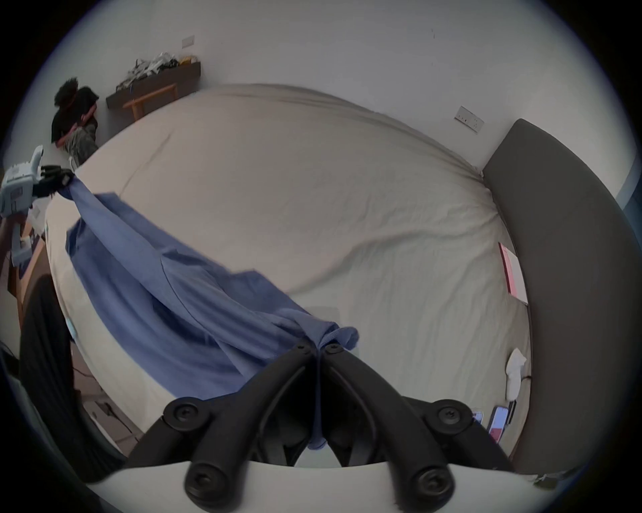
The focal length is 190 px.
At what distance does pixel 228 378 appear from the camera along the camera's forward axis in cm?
19.1

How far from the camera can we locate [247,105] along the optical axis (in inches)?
25.77

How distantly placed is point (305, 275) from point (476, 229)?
0.580 metres

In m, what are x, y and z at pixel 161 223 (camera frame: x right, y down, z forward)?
(-0.313, -0.065, 0.282)

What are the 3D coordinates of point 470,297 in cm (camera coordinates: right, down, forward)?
(33.7, 9.1, 33.7)

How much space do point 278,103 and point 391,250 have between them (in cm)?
87.9

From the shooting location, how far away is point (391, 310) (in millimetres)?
290

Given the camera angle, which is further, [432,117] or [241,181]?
[432,117]

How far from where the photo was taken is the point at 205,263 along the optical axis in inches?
10.10

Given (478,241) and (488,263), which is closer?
(488,263)

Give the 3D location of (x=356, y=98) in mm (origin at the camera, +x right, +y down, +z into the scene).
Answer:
(216, -970, 880)

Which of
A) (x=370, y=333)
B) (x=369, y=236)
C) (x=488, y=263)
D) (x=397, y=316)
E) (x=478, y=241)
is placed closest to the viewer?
(x=370, y=333)

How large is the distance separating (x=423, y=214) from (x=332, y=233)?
0.881 ft

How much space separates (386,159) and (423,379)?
0.613m

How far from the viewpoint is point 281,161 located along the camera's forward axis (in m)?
0.434

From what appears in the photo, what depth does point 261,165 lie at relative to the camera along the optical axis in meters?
0.414

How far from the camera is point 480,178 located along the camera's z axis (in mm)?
808

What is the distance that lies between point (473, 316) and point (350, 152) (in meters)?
0.554

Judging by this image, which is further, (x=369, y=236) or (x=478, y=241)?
(x=478, y=241)

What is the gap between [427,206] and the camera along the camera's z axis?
18.20 inches

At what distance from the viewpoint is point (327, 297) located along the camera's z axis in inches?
11.07

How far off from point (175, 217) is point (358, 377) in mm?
399

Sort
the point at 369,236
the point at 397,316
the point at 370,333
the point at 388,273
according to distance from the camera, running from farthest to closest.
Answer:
the point at 369,236 > the point at 388,273 > the point at 397,316 > the point at 370,333
